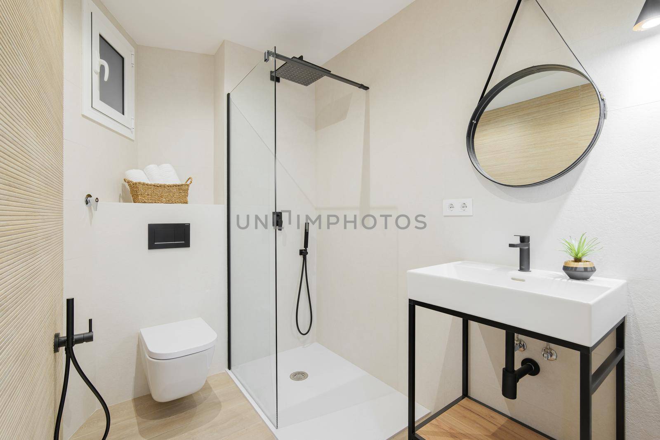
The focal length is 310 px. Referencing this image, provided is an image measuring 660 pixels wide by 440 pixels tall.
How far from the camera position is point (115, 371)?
1957 mm

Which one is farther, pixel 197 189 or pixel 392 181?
pixel 197 189

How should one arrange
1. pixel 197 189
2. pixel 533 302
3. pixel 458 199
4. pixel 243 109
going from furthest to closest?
pixel 197 189 → pixel 243 109 → pixel 458 199 → pixel 533 302

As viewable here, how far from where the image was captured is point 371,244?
2.28 meters

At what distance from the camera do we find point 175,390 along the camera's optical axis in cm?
169

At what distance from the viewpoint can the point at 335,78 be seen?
218 centimetres

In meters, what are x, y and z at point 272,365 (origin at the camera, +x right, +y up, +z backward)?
(-0.33, -0.83, -1.77)

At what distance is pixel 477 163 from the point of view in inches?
63.2

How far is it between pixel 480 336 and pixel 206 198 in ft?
7.27

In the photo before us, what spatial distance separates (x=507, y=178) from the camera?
150 cm

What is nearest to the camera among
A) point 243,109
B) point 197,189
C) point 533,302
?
point 533,302

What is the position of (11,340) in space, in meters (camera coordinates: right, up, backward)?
(-0.53, -0.20, -0.51)

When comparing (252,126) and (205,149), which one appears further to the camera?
(205,149)

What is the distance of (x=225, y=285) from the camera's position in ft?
7.77

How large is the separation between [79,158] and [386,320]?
2119 mm

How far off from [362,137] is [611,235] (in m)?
1.57

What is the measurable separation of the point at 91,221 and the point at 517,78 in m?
2.43

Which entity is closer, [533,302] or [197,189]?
[533,302]

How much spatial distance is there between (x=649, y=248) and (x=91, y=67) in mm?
2843

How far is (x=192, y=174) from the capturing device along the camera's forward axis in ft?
8.32

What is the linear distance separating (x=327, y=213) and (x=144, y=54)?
1.89 m

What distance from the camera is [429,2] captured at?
183 centimetres

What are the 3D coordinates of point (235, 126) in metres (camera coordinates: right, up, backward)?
(-0.68, 0.68, -2.23)
